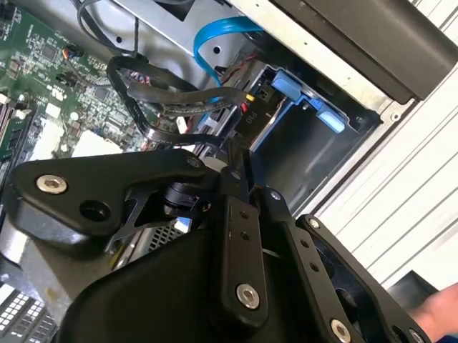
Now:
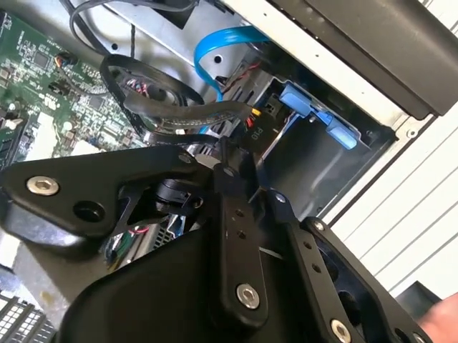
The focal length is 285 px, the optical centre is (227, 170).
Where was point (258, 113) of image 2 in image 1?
[252, 99]
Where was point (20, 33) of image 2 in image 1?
[29, 26]
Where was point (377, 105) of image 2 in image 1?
[362, 90]
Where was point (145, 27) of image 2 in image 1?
[148, 20]
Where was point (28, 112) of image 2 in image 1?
[37, 103]
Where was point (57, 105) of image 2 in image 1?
[64, 96]
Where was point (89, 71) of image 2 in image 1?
[95, 63]
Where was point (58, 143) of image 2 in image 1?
[65, 133]
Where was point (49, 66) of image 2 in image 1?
[57, 59]
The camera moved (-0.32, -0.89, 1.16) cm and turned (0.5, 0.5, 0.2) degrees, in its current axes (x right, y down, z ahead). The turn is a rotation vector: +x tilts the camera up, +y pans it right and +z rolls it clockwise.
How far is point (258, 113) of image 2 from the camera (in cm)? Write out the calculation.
In image 1: (252, 99)
Lens distortion: small
Corrected for the turn = (252, 99) rotated by (-0.5, -0.5, -0.2) degrees = (249, 102)
Disparity in y = 102 - 113 = -11 px
Pixels from centre = 102 - 170 = -68 px
Depth = (focal length * move down - pixels from centre * move ahead) / disparity = (285 * (-0.89) - (-68) * 1.16) / (-11) = (-253.65 - (-78.88)) / (-11) = -174.77 / (-11) = 15.9 cm
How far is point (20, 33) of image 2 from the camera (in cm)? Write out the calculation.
In image 1: (29, 26)
Lens distortion: small
Corrected for the turn = (29, 26) rotated by (-0.5, -0.5, -0.2) degrees = (26, 29)
Disparity in x = 26 - 20 = 6 px, too small to triangulate
Depth: about 25.3 cm
